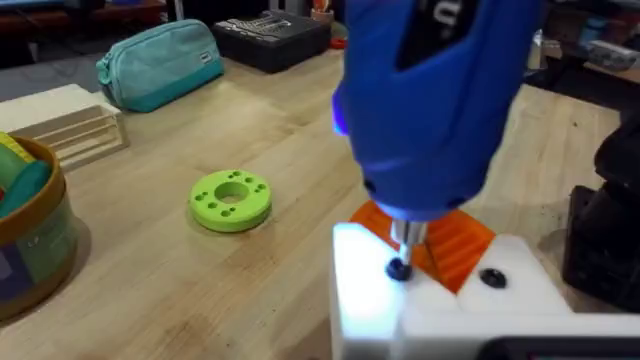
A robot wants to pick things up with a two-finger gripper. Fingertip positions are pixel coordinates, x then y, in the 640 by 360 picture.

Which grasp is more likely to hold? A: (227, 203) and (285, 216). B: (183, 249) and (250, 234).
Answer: A

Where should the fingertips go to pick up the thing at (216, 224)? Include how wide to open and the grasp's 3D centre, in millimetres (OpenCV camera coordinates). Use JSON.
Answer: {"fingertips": [[214, 245], [237, 200]], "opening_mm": 72, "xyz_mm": [-97, 40, 391]}

